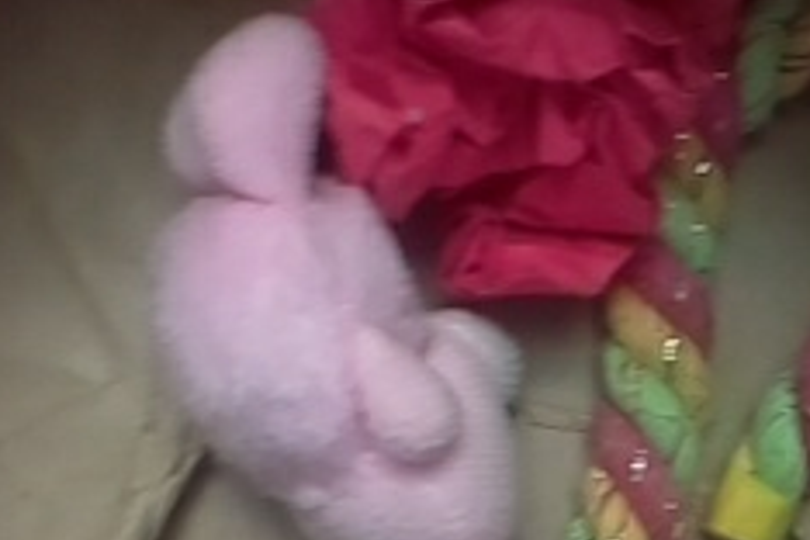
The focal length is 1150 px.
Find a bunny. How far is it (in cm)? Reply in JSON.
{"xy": [358, 403], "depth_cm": 14.5}
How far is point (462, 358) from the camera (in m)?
0.161
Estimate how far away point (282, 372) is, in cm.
14.2
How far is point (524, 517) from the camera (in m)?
0.192
